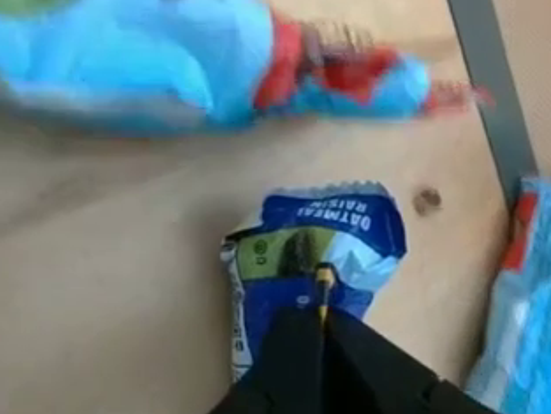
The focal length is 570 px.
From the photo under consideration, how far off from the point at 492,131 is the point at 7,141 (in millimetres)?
151

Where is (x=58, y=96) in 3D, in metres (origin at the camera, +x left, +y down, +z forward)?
(0.030, -0.015, 0.079)

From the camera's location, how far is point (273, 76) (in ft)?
0.32

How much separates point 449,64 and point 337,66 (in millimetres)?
89

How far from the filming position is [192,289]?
11.5cm

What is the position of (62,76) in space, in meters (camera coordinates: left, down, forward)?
(0.029, -0.018, 0.079)

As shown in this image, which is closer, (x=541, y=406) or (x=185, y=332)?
(x=185, y=332)

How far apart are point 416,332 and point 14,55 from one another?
12.4 centimetres

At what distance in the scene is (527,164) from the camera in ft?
0.67

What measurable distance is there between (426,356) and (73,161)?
0.11 m

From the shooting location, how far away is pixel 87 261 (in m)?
0.10

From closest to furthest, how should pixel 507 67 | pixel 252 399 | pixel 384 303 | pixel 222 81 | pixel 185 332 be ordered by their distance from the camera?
1. pixel 252 399
2. pixel 222 81
3. pixel 185 332
4. pixel 384 303
5. pixel 507 67

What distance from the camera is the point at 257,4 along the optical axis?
0.310 feet

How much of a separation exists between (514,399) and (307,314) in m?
0.09

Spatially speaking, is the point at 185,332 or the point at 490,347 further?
the point at 490,347

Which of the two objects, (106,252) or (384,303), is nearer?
(106,252)

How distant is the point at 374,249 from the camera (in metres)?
0.11

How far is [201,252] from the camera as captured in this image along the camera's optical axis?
0.12 m

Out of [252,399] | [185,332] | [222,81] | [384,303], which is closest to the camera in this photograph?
[252,399]

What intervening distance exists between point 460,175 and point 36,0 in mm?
136

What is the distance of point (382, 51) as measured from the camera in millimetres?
105

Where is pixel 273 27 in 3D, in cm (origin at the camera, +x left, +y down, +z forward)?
(0.0, -2.9, 9.5)

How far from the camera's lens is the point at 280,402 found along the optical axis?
0.216ft
